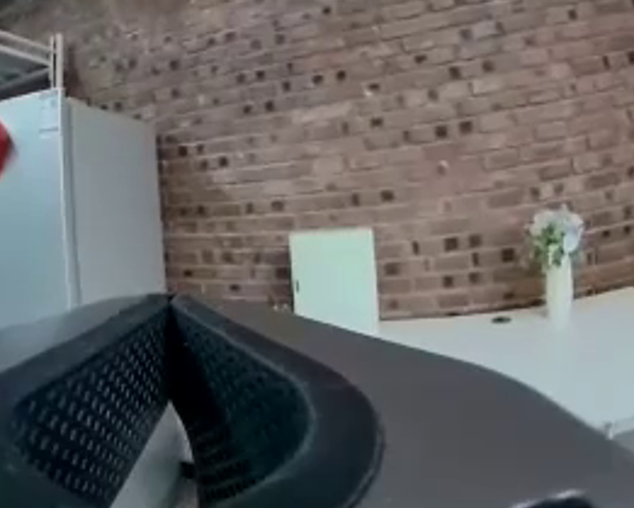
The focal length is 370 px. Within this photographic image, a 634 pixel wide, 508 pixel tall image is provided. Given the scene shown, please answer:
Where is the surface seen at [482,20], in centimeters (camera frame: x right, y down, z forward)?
(59.0, -68.7, 107.4)

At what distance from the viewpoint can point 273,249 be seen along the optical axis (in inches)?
52.05

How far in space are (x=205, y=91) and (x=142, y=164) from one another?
369mm

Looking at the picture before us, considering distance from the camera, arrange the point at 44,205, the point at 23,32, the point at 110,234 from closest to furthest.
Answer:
the point at 44,205, the point at 110,234, the point at 23,32

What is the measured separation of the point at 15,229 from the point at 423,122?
4.090 feet

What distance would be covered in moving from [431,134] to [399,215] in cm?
26.9

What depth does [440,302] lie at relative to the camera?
4.241 ft

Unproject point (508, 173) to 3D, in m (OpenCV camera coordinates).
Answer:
(0.608, -0.211, 1.180)

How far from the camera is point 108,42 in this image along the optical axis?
3.982 ft

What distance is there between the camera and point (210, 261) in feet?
4.473

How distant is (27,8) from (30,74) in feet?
1.547

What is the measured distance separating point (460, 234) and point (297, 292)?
21.02 inches

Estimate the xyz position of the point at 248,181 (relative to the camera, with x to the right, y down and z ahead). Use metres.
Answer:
(-0.230, -0.246, 1.280)

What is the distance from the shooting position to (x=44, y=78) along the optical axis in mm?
1234

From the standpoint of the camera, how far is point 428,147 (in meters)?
1.189

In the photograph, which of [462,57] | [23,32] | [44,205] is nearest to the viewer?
[44,205]

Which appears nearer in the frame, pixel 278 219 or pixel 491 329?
pixel 491 329

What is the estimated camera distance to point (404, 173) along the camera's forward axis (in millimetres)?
1216

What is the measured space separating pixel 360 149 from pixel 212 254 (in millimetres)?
640

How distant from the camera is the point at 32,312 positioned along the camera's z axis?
81.5 centimetres

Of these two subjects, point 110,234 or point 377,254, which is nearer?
point 110,234

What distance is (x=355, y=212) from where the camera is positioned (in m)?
1.261

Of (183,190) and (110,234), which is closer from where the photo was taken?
(110,234)
